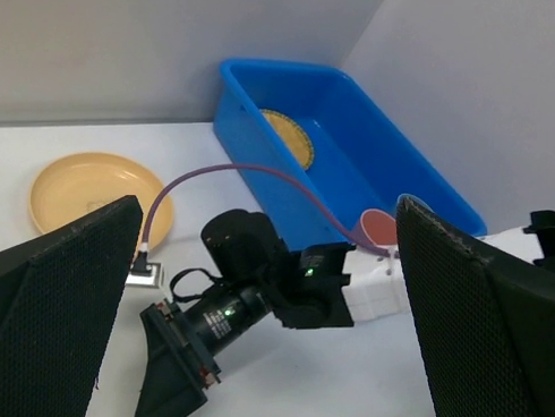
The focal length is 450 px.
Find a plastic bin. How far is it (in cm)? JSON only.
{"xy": [365, 166], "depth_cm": 101.8}
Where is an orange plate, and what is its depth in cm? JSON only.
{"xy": [80, 183], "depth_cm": 66.4}
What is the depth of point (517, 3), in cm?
78.6
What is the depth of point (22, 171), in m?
0.64
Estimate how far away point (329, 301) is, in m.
0.44
